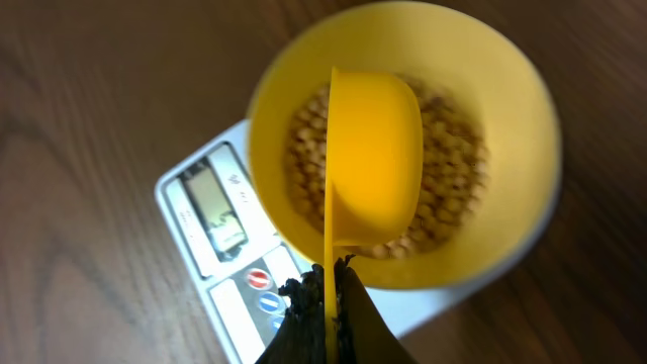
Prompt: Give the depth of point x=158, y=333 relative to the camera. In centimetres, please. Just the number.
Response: 20.5

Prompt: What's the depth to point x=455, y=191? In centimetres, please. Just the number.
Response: 15.5

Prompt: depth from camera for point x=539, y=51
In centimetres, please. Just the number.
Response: 21.5

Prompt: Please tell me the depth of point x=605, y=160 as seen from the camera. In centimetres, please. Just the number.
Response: 19.4

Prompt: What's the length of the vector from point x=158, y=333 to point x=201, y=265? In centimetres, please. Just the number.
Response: 5.6

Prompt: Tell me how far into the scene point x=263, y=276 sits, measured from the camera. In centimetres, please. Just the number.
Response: 18.5

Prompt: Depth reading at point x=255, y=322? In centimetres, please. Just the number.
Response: 18.2

